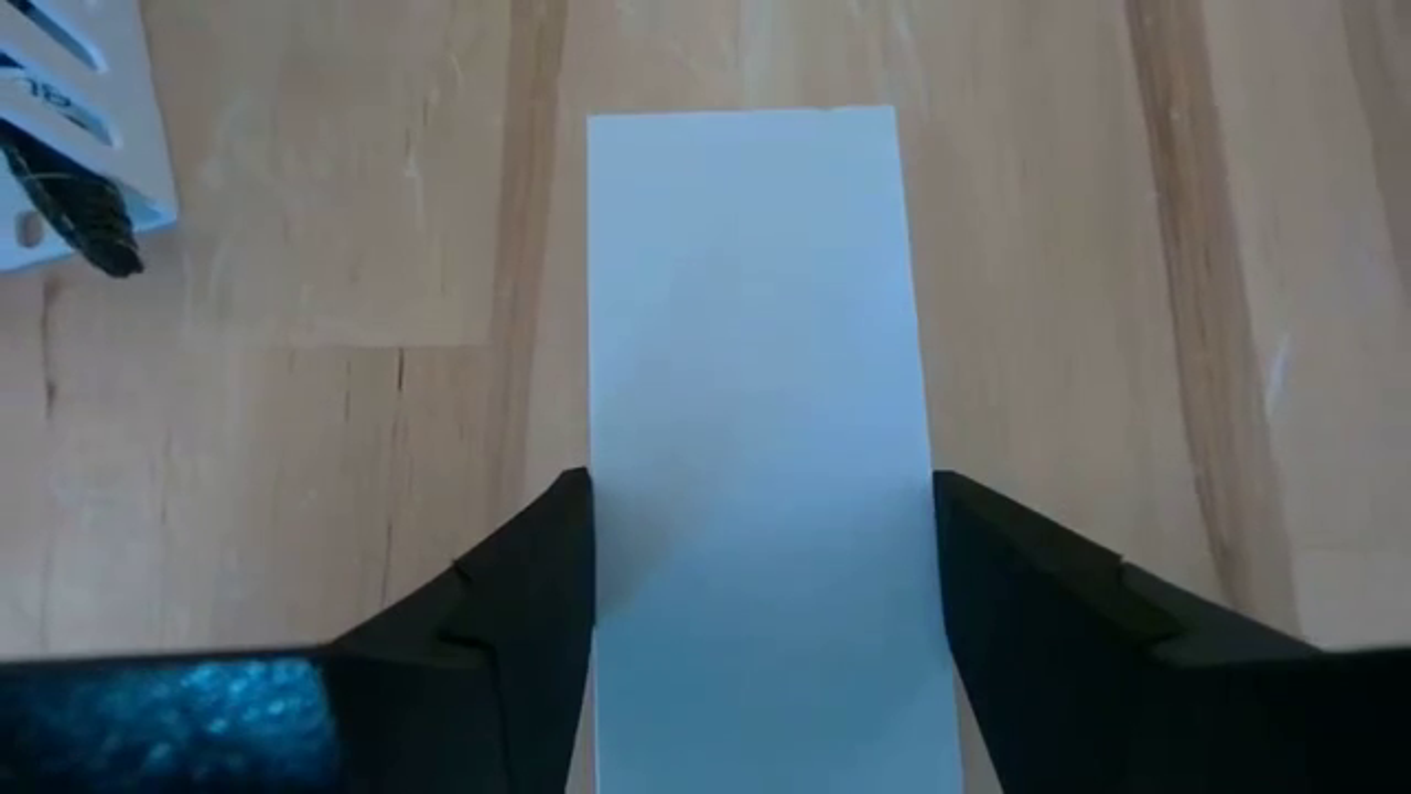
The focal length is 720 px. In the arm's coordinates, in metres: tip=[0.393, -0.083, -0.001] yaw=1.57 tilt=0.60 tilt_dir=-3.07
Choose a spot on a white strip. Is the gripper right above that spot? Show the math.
White strip: pixel (772, 647)
Where the gripper would land: (767, 517)
Offset right in the picture ≈ 0.000 m
Offset up in the picture ≈ -0.018 m
Picture right, in the arm's axes = (cos(yaw), sin(yaw)) = (cos(1.57), sin(1.57)) = (0.001, 1.000)
Picture up, in the arm's axes = (-sin(yaw), cos(yaw)) = (-1.000, 0.001)
Move = offset right × picture right + offset up × picture up = 0.000 × (0.001, 1.000) + (-0.018) × (-1.000, 0.001) = (0.018, 0.000) m
Target = tip + move = (0.393, -0.083) + (0.018, 0.000) = (0.411, -0.083) m
Length of the move = √(0.018² + 0.000²) = 0.018 m
Lined up (within 0.02 m)? 0.018 < 0.02, so yes
